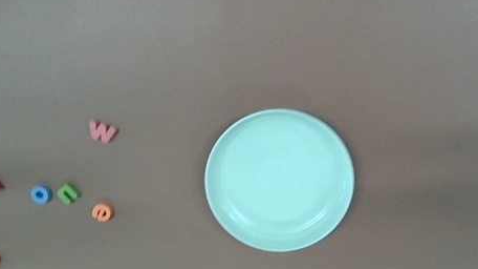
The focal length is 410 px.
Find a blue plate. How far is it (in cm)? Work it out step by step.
Position in the image: (280, 169)
Edges: (205, 180), (353, 180)
Apparent size = 353 − 205 = 148 px
Physical size ≈ 19.8 cm
Distance from the camera = focal length × physical size ÷ apparent size = 410 × 19.8 ÷ 148 = 54.9 cm
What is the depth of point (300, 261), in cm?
59.0
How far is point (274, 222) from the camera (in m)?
0.574
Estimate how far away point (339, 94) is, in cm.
53.7
